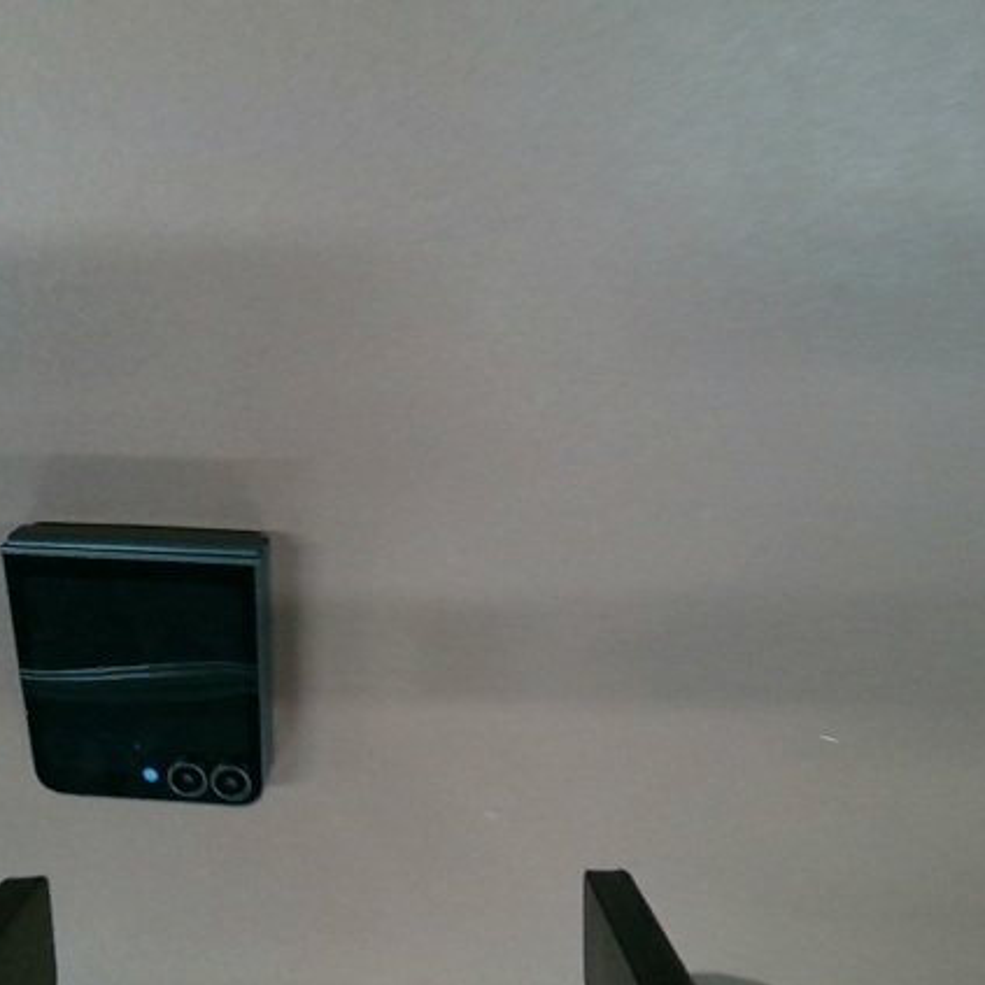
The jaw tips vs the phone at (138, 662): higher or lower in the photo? lower
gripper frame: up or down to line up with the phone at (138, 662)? up
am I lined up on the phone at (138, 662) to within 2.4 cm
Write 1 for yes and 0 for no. 0
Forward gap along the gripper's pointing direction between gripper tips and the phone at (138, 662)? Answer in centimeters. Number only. 9.3
